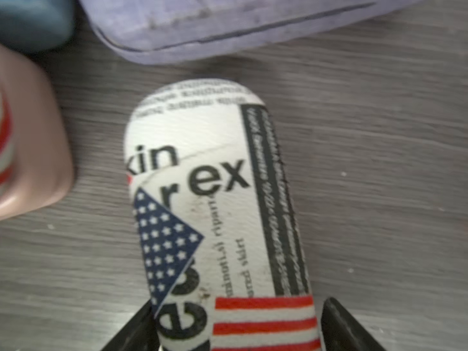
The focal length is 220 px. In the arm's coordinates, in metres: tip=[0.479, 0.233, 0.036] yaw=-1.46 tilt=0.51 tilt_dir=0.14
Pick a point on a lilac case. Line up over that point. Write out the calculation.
Lilac case: pixel (157, 26)
Where the gripper would land: (247, 308)
Offset right in the picture ≈ -0.033 m
Offset up in the picture ≈ 0.102 m
Picture right, in the arm's axes = (cos(yaw), sin(yaw)) = (cos(-1.46), sin(-1.46)) = (0.111, -0.994)
Picture up, in the arm's axes = (-sin(yaw), cos(yaw)) = (0.994, 0.111)
Move = offset right × picture right + offset up × picture up = -0.033 × (0.111, -0.994) + 0.102 × (0.994, 0.111) = (0.098, 0.044) m
New position = tip + move = (0.479, 0.233) + (0.098, 0.044) = (0.577, 0.277) m
Length of the move = √(0.098² + 0.044²) = 0.107 m
Already lined up (within 0.02 m)? 0.107 ≥ 0.02, so no
